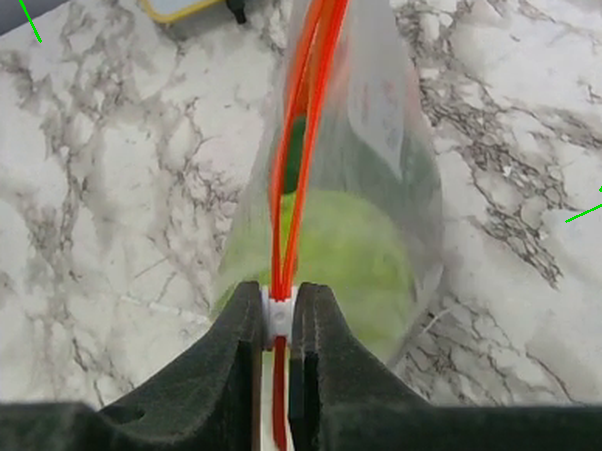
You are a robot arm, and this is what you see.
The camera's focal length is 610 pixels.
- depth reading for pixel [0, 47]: 67.6 cm
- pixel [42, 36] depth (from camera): 66.4 cm
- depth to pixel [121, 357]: 43.0 cm
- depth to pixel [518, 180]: 41.2 cm
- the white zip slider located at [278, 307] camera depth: 13.5 cm
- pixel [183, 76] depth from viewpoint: 56.4 cm
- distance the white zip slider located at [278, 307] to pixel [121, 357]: 32.8 cm
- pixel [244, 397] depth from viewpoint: 8.0 cm
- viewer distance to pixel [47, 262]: 49.6 cm
